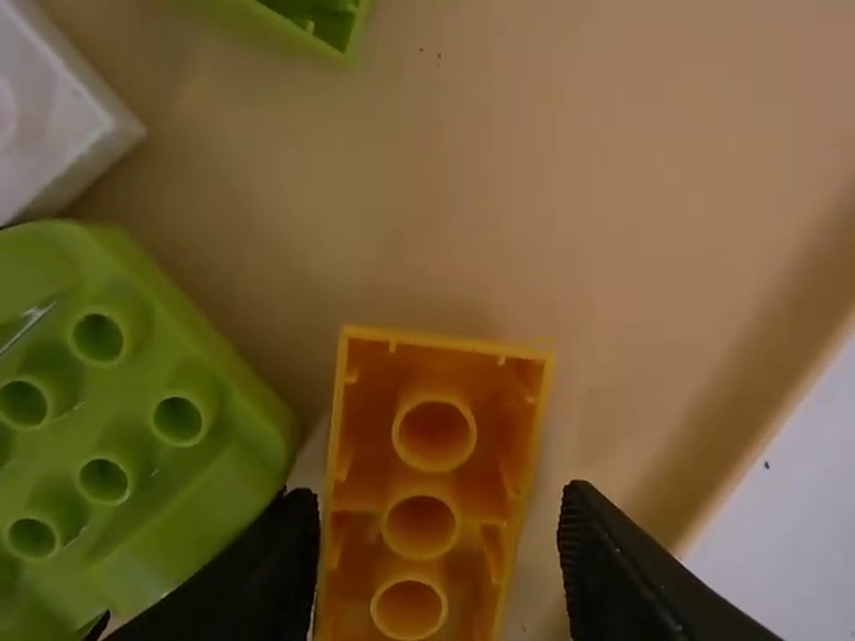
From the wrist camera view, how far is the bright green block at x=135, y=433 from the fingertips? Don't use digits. Five centimetres.
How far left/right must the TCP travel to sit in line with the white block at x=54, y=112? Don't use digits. Six centimetres left.
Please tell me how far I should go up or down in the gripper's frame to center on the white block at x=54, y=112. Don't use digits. Seven centimetres up.
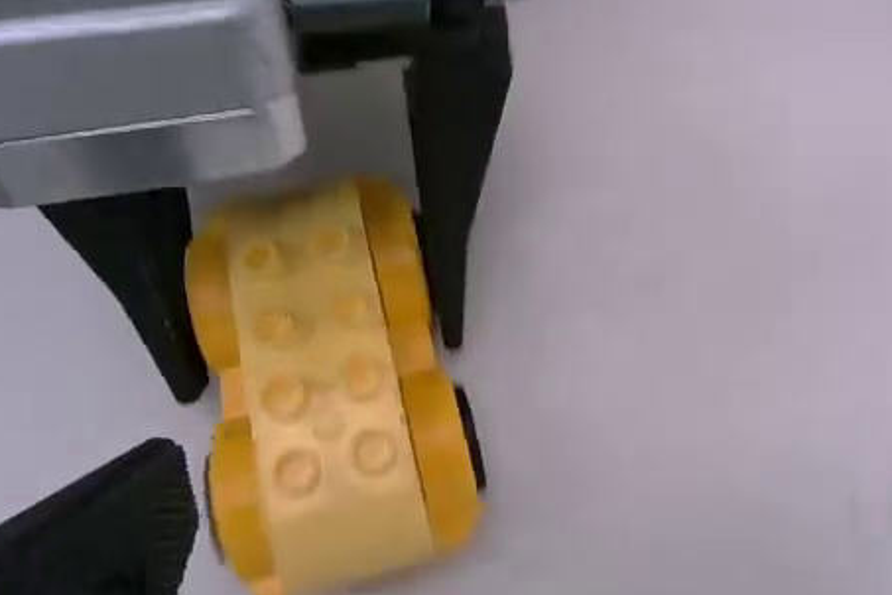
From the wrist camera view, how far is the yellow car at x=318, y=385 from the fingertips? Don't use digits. Eight centimetres.
